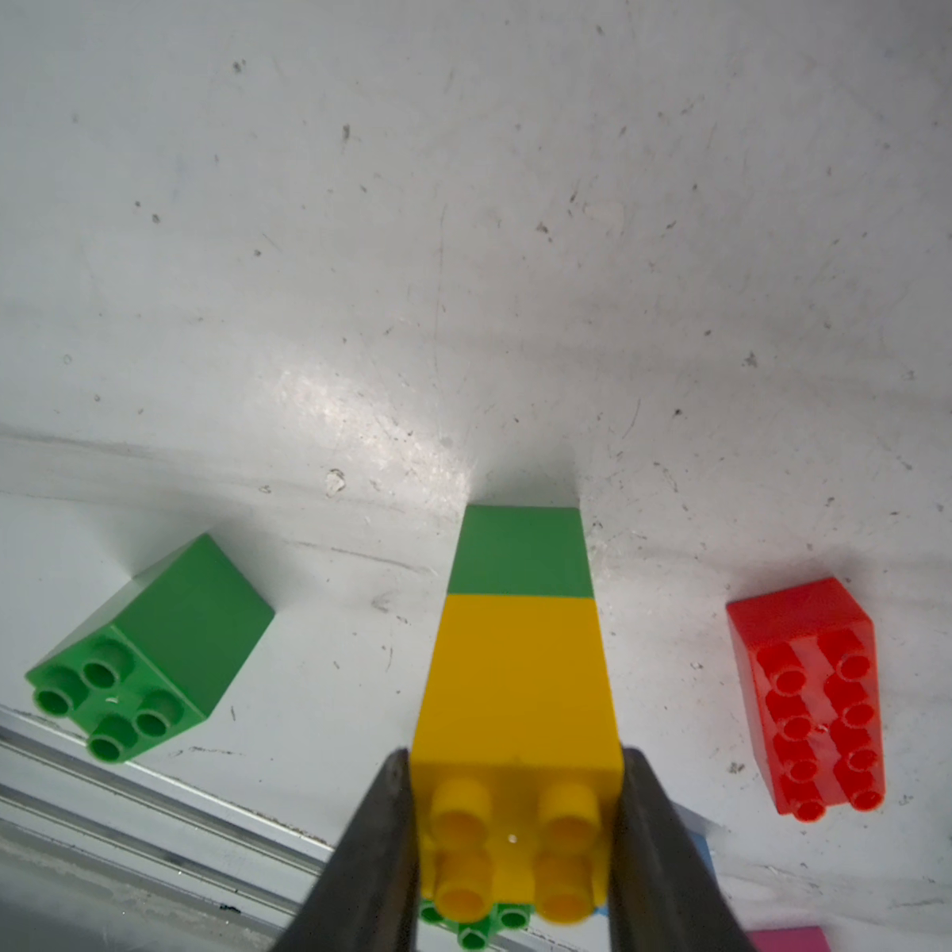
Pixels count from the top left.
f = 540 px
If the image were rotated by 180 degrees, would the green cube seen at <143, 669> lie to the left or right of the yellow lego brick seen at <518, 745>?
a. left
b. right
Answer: b
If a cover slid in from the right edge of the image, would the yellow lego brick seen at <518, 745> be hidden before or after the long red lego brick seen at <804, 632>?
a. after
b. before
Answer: a
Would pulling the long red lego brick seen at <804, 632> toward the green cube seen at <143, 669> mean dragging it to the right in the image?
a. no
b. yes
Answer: a
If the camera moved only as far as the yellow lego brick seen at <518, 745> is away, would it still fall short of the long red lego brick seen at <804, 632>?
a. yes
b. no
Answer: a
